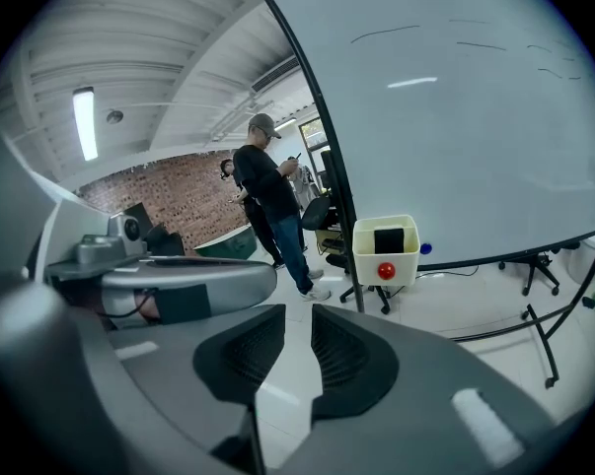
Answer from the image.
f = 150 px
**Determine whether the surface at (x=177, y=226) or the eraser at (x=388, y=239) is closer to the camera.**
The eraser at (x=388, y=239).

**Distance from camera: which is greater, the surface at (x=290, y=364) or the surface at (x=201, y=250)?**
The surface at (x=201, y=250).

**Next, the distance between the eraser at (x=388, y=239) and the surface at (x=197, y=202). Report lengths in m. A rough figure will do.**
3.5 meters.

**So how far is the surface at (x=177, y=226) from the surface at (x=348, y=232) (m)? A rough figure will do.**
3.2 meters.

